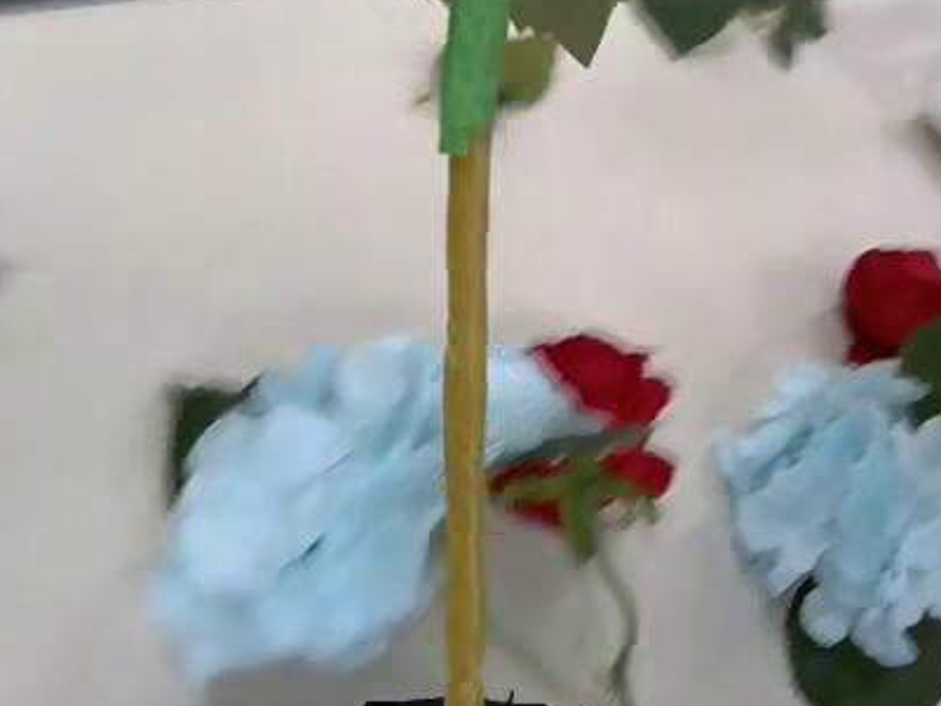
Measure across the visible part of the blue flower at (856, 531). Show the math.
Actual span ≈ 13.2 cm
Edge pixels: (850, 369), (861, 648)
Span in the image = sqrt((861 - 850)^2 + (648 - 369)^2) = 279 px
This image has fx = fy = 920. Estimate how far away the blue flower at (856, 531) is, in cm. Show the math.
Distance = focal length * actual span / span in the image = 920 * 13.2 / 279 = 43.5 cm
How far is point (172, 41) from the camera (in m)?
0.487
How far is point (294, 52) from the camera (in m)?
0.520
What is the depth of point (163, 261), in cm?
41.8
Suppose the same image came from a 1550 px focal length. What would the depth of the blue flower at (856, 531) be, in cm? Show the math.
Distance = focal length * actual span / span in the image = 1550 * 13.2 / 279 = 73.3 cm
